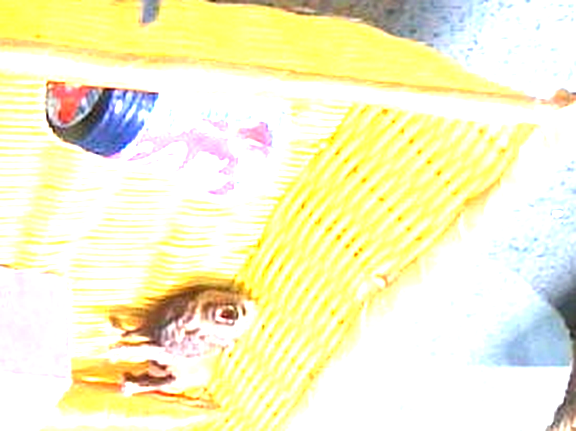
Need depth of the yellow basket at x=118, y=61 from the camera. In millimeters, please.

292

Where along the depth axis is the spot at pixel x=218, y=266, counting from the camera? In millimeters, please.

526

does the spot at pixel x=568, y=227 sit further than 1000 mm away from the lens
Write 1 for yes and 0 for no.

0

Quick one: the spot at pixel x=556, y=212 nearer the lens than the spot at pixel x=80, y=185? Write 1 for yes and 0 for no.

0

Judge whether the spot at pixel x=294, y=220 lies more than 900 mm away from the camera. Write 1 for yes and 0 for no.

0

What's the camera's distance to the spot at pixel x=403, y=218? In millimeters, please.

437

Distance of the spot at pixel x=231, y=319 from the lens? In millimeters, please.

517

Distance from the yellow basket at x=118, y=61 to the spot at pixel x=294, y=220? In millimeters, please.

207

